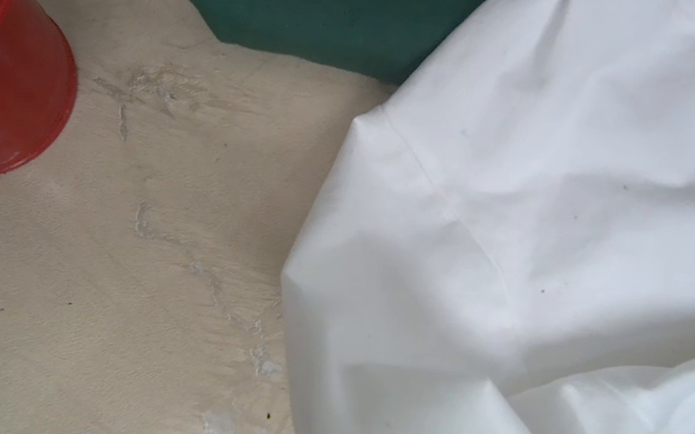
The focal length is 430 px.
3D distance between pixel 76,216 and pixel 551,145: 0.237 metres.
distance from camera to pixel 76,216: 0.204 metres.
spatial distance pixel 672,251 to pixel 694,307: 0.028 metres.
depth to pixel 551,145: 0.224 metres.
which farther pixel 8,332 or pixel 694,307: Pixel 694,307.
